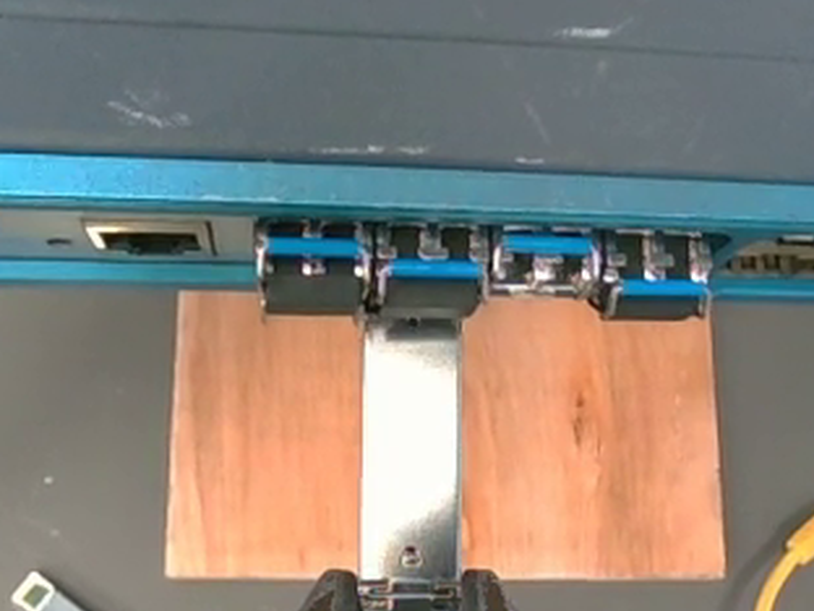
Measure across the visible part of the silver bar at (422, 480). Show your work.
Actual span ≈ 1.3 cm
Endpoints: (363, 480), (460, 480)
Apparent span = 460 − 363 = 97 px
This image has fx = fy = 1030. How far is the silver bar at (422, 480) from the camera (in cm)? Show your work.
Distance = focal length × actual span ÷ apparent span = 1030 × 1.3 ÷ 97 = 13.8 cm
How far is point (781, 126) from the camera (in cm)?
12.4
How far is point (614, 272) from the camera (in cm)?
12.9
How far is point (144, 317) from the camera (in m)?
0.41
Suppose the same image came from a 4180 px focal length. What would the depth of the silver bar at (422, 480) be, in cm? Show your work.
Distance = focal length × actual span ÷ apparent span = 4180 × 1.3 ÷ 97 = 56.0 cm
